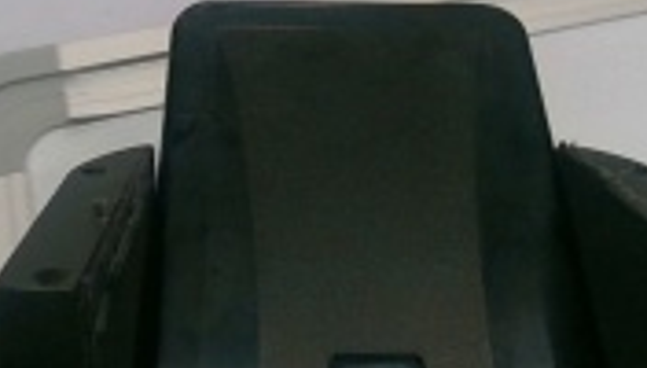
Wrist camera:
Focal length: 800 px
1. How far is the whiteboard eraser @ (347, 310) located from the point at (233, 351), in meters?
0.012 m
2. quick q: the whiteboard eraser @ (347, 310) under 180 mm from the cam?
yep
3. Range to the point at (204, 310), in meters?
0.081 m
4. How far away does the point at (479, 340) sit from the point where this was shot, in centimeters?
8.2 cm
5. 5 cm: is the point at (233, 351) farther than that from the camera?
yep
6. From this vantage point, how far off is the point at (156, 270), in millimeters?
86 mm
